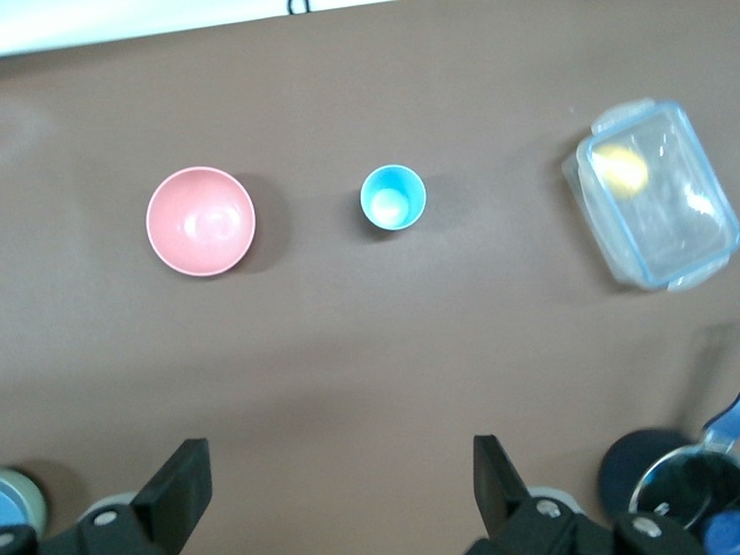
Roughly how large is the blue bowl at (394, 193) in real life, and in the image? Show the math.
Real size ≈ 8.5 cm
Edges: (393, 165), (393, 230)
Size in the image = 230 − 165 = 65 px
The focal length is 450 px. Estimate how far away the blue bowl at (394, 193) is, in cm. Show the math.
Distance = focal length × real size / size in the image = 450 × 8.5 / 65 = 58.8 cm
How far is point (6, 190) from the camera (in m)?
0.600
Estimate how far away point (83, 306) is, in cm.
60.2
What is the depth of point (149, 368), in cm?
60.4
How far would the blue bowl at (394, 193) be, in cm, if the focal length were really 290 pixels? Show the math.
Distance = focal length × real size / size in the image = 290 × 8.5 / 65 = 37.9 cm
